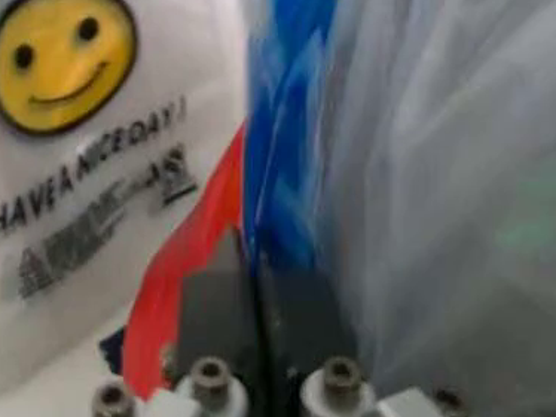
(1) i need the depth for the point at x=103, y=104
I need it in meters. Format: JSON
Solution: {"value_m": 0.405}
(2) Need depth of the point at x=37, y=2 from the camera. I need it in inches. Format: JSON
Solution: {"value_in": 14.0}
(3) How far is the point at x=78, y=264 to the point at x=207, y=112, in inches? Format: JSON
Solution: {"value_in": 6.6}
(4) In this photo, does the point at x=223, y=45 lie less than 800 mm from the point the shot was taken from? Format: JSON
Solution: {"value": true}
